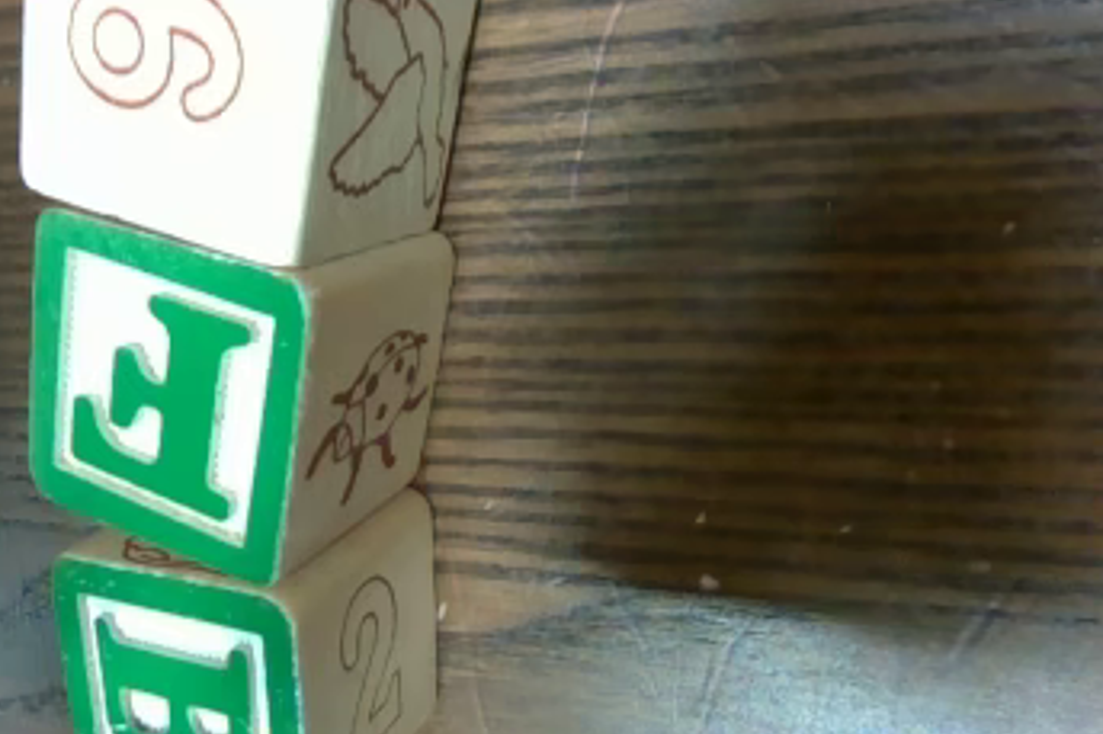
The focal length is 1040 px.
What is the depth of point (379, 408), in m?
0.104
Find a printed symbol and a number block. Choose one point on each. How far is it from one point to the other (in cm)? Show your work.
Printed symbol: at (145, 14), depth ≈ 8.4 cm
Number block: at (254, 690), depth ≈ 10.0 cm
Gap in the image plane ≈ 5.9 cm
Depth gap = 10.0 - 8.4 = 1.6 cm
Total distance = √(gap in the image plane² + depth gap²) = √(5.9² + 1.6²) = 6.1 cm
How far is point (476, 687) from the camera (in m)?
0.127
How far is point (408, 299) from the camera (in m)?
0.102
